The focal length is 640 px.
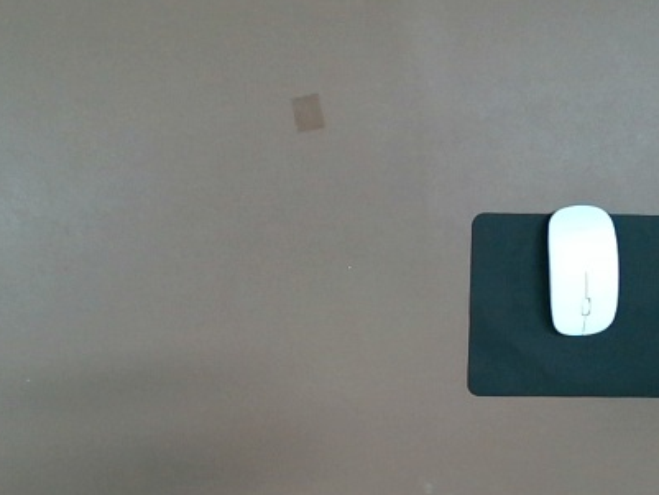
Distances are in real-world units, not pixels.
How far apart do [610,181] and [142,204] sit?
40.9 centimetres

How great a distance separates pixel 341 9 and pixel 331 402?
0.340 metres

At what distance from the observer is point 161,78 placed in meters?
0.567

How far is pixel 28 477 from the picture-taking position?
0.577 meters

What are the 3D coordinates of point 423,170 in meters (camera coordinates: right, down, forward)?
(0.082, -0.066, 0.558)

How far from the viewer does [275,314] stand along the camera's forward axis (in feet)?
1.854

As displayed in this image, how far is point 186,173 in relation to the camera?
0.567 meters

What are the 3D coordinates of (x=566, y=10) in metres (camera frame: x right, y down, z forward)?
(0.201, -0.200, 0.551)

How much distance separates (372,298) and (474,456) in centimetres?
17.2

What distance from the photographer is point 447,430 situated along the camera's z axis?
56.0 cm

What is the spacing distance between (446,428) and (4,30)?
0.519 meters

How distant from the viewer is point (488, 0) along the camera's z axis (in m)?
0.554

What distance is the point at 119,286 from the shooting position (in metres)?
0.571

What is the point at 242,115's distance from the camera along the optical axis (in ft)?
1.851

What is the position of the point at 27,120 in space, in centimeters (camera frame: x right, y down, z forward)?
(-26.3, -10.9, 57.3)

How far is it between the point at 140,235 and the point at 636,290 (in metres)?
0.441

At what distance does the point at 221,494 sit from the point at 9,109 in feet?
1.275

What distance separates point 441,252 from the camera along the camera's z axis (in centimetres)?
55.8
